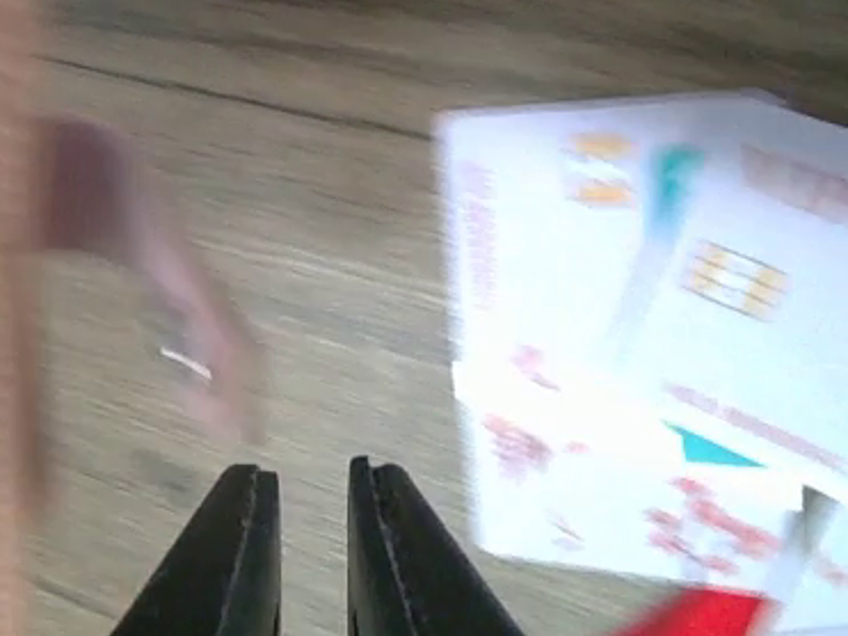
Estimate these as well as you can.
Quick sanity check: is the white VIP card seen at (837,328) closer than 130 mm to the end effector tips? Write 1 for yes and 0 for no. Answer: 1
